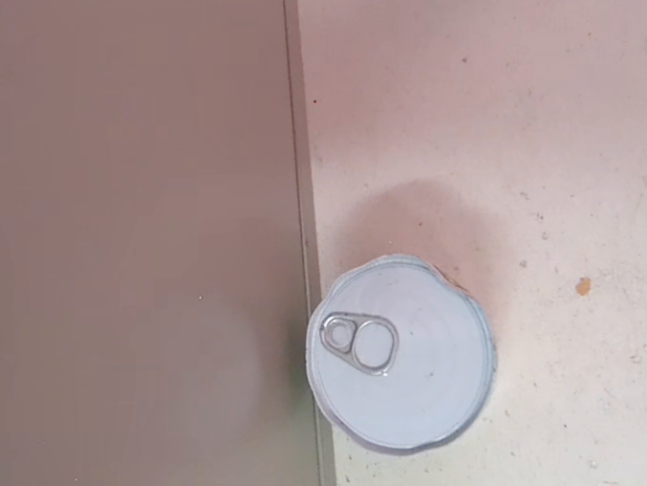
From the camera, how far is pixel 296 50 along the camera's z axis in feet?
1.186

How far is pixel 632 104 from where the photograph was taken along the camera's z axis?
317mm

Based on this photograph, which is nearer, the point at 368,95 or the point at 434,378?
the point at 434,378

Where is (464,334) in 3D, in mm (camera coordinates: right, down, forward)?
(53, 33, 259)

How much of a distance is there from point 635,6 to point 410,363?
19.8 cm

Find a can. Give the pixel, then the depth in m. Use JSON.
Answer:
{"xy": [401, 354], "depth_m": 0.264}

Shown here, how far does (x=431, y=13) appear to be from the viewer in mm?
351

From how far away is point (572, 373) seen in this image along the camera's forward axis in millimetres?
302

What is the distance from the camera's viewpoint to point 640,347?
29.7cm

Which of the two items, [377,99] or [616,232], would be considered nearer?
[616,232]

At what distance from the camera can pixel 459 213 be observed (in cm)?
32.8

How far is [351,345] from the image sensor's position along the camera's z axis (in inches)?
10.59

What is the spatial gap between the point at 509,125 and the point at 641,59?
6.4 cm

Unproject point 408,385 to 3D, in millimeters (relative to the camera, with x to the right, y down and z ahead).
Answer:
(32, 53, 261)

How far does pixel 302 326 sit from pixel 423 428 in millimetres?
82

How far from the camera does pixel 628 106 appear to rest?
1.040 ft

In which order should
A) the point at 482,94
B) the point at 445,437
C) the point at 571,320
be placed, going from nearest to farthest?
the point at 445,437
the point at 571,320
the point at 482,94
